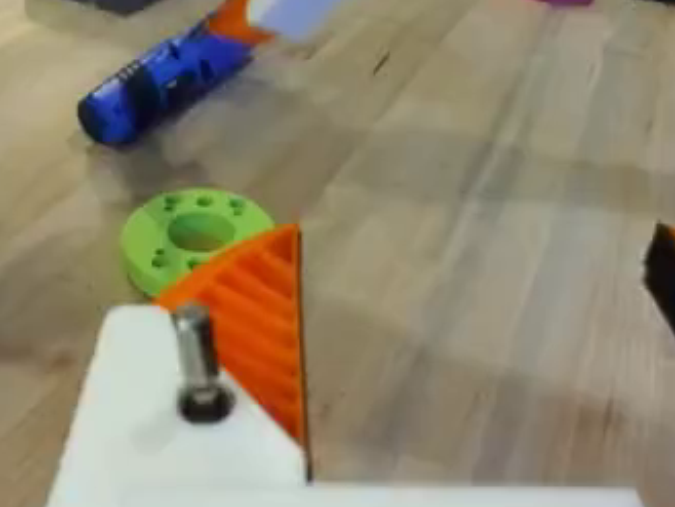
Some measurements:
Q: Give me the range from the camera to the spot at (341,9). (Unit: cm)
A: 75.1 centimeters.
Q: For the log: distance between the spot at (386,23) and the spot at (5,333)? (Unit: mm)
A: It's about 501 millimeters.
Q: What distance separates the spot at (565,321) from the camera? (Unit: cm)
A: Close to 43.0 centimeters.
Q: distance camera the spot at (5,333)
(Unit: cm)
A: Depth: 37.2 centimeters.
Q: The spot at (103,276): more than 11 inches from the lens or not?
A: yes
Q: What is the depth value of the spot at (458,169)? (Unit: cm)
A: Approximately 54.0 centimeters.
